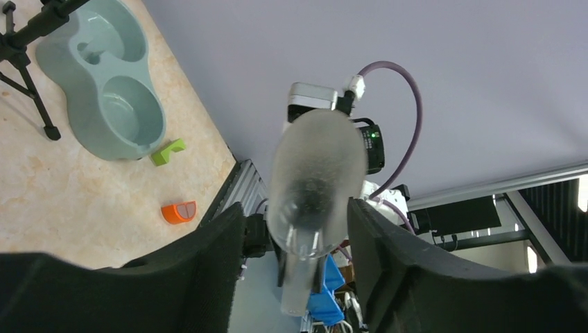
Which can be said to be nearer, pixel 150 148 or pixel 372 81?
pixel 150 148

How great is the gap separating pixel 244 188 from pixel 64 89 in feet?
1.639

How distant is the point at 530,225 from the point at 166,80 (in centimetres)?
473.5

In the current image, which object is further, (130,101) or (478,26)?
(478,26)

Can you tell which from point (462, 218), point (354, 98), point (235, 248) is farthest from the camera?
point (462, 218)

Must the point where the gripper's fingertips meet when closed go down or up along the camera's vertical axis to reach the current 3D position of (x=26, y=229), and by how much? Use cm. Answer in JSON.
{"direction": "down", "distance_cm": 6.0}

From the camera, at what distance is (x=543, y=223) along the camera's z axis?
383.0 cm

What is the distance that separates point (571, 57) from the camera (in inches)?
25.96

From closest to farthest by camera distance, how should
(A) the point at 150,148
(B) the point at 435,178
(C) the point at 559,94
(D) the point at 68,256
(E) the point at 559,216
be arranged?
(D) the point at 68,256 → (A) the point at 150,148 → (C) the point at 559,94 → (B) the point at 435,178 → (E) the point at 559,216

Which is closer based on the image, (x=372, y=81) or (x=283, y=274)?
(x=283, y=274)

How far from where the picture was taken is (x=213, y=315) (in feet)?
0.298

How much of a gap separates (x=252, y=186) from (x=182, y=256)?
0.854 m

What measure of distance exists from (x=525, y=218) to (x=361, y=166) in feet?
16.090

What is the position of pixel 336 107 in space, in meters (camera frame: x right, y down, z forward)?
(0.034, -0.054, 0.274)

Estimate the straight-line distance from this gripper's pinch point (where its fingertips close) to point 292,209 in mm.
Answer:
48

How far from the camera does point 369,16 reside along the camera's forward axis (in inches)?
26.69

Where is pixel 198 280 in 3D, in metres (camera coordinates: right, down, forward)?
(-0.026, 0.029, 0.077)

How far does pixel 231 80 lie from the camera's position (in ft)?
2.671

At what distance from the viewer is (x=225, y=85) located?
0.823m

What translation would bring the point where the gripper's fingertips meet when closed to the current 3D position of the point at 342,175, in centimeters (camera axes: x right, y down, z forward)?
(2.5, -1.4, 2.2)

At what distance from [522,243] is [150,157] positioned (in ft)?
15.841

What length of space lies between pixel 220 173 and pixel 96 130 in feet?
1.176

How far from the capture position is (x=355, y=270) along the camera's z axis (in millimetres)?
131

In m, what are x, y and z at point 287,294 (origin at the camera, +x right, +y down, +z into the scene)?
(-0.010, 0.113, 0.264)

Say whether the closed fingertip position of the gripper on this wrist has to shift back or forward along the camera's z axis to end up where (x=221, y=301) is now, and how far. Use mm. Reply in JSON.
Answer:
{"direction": "back", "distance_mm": 50}

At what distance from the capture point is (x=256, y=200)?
0.922 meters

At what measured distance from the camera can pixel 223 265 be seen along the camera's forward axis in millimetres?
103
